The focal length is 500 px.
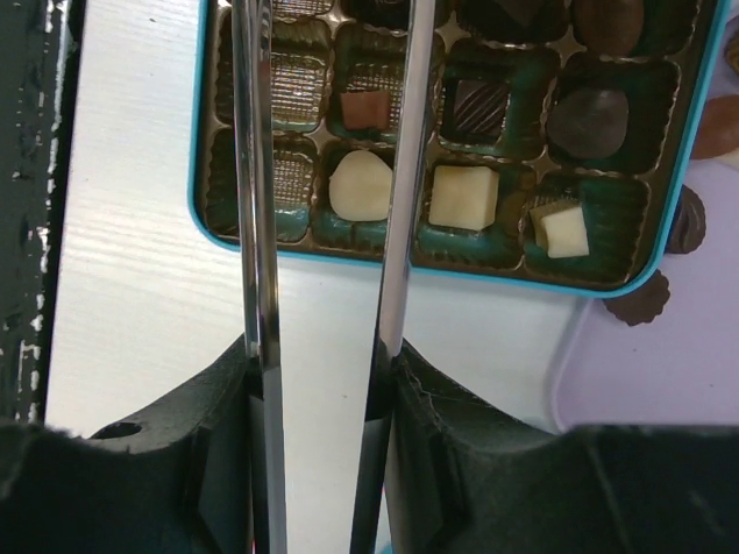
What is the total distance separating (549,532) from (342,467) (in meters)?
0.251

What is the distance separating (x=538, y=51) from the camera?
0.194 metres

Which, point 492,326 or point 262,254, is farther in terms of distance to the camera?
point 492,326

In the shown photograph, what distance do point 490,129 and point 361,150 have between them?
0.057m

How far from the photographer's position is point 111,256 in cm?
24.9

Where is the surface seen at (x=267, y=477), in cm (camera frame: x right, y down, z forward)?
(-2.1, 4.2, 10.3)

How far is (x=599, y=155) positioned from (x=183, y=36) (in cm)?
19.4

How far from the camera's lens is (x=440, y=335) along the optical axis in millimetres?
263

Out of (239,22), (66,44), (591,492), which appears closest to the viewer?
(591,492)

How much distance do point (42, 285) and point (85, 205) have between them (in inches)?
1.98

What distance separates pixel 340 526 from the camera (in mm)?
286

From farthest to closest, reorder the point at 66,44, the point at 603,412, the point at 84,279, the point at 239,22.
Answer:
1. the point at 603,412
2. the point at 84,279
3. the point at 66,44
4. the point at 239,22

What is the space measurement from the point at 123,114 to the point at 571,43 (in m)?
0.198

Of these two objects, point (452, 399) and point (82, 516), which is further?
point (452, 399)

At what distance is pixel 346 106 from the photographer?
0.202 m

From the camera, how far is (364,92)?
20.1cm

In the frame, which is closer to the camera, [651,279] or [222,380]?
[222,380]

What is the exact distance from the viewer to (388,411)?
10.9 cm

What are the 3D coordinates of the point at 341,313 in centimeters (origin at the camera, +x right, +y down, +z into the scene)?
(-1.5, 1.9, 25.9)

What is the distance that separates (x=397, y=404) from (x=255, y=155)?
0.188 ft

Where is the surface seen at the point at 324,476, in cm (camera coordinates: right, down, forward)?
(-2.6, 11.1, 27.8)

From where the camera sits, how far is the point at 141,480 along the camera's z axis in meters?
0.045

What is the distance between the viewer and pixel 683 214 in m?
0.234
